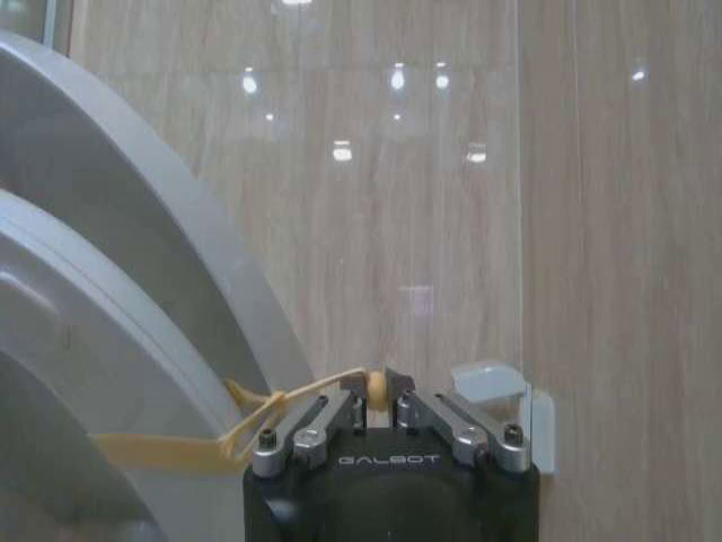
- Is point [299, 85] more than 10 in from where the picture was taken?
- Yes
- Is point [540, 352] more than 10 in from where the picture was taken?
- Yes
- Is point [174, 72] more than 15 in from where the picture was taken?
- Yes
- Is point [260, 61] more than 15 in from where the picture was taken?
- Yes
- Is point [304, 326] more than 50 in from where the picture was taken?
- No
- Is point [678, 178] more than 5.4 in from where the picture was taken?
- Yes
